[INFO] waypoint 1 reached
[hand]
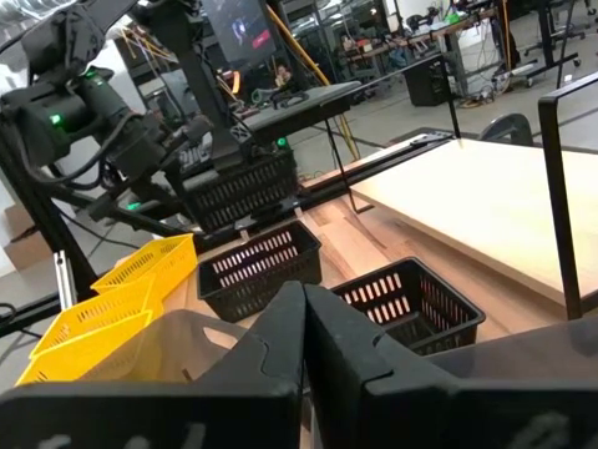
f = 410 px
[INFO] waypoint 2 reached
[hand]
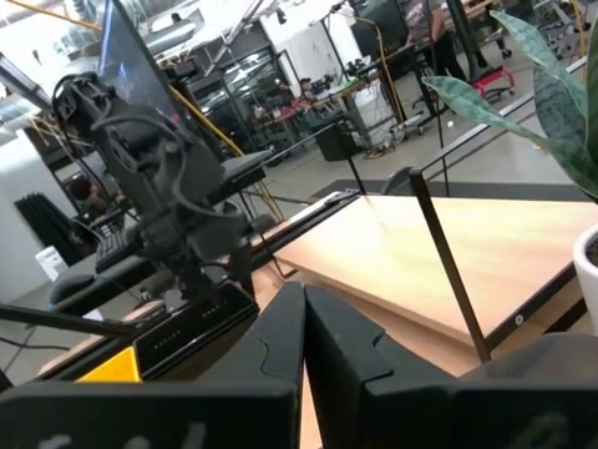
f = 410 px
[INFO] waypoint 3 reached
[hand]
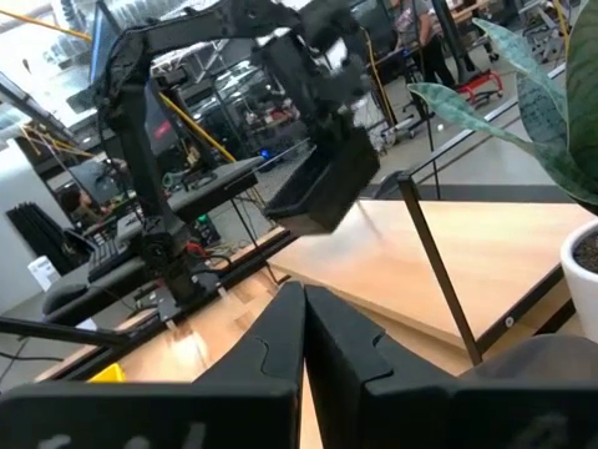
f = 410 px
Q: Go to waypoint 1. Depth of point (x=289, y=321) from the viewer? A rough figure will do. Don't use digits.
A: eight centimetres
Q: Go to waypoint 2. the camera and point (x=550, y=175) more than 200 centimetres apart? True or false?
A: true
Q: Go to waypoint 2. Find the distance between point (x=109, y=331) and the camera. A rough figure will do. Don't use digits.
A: sixty-nine centimetres
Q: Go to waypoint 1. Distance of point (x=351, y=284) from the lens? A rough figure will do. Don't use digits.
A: thirty-seven centimetres
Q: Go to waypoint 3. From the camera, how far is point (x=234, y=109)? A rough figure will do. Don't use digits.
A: four hundred twenty centimetres
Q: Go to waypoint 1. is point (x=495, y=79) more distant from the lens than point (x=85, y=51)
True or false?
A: true
